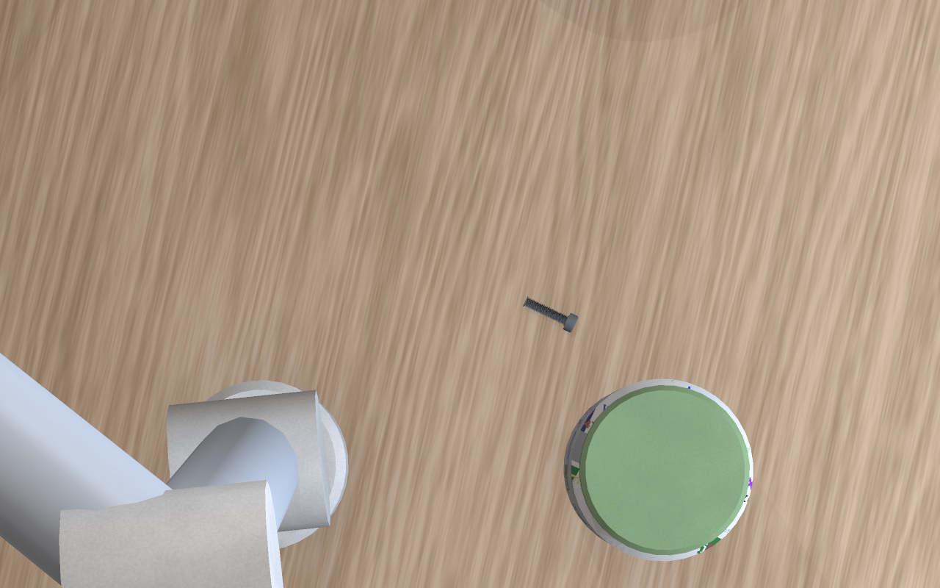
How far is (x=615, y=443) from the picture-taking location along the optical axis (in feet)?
4.221

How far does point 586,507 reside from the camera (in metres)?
1.303

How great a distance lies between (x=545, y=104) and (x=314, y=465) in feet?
0.722

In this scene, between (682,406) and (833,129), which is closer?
(682,406)

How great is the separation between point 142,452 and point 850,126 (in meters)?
0.332

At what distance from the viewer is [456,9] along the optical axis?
1.441 m

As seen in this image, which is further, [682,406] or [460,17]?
[460,17]

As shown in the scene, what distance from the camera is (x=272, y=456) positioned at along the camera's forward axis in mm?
1212

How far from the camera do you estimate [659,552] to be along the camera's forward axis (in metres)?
1.286

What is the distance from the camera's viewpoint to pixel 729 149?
56.60 inches

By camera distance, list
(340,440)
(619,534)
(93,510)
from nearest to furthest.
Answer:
1. (93,510)
2. (619,534)
3. (340,440)

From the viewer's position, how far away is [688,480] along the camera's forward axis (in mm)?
1286

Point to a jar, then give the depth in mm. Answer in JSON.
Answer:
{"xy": [659, 470], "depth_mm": 1286}

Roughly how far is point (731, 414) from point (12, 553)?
32.6 cm

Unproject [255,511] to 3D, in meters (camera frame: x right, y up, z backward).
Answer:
(-0.060, -0.061, -0.947)

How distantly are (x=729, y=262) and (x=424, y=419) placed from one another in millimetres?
146

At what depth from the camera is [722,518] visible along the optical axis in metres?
1.285

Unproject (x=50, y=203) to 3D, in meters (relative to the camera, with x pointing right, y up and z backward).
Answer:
(-0.179, 0.038, -1.437)
